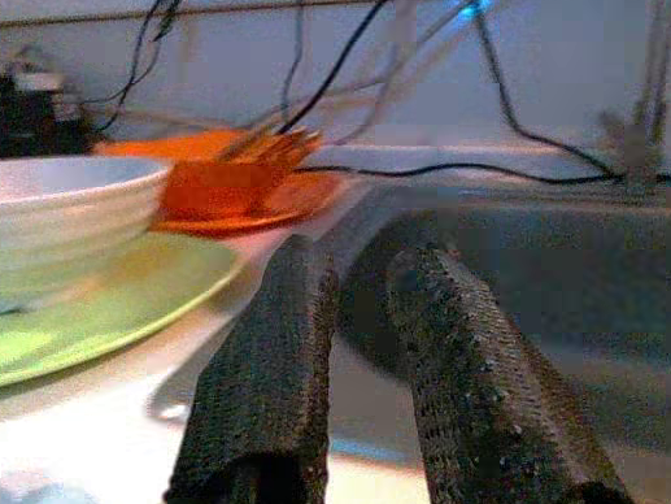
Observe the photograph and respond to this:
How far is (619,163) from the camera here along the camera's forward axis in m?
0.523

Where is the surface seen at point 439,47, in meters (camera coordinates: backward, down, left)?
(-0.544, -0.218, -0.111)

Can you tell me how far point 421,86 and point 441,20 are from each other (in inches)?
2.80

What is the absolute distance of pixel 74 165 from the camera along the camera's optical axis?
0.335m

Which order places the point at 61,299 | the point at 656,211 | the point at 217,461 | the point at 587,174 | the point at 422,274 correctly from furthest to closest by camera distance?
the point at 587,174
the point at 656,211
the point at 61,299
the point at 422,274
the point at 217,461

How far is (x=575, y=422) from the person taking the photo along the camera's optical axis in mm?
62

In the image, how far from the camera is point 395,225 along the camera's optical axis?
18.06 inches

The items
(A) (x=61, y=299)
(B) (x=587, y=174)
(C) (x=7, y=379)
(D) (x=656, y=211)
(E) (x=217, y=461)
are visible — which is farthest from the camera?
(B) (x=587, y=174)

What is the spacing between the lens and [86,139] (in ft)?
2.239

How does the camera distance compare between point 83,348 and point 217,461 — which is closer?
point 217,461

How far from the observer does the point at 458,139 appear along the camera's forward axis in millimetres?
581

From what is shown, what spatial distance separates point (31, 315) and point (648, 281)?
0.493 metres

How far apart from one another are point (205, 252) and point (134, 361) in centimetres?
11.0

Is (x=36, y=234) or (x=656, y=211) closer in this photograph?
(x=36, y=234)

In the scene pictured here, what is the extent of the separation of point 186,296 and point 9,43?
0.689m

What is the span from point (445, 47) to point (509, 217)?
0.196 metres

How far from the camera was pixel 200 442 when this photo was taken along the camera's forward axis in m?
0.062

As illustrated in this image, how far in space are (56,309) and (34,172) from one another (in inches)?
4.72

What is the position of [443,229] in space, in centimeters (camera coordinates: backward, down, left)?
(-50.1, -2.2, -10.3)

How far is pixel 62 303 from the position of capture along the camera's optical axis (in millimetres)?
261

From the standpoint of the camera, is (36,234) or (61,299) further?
(61,299)

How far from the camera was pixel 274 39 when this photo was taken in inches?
23.17

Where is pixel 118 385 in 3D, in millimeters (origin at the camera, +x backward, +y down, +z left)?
(-205, 52, 85)
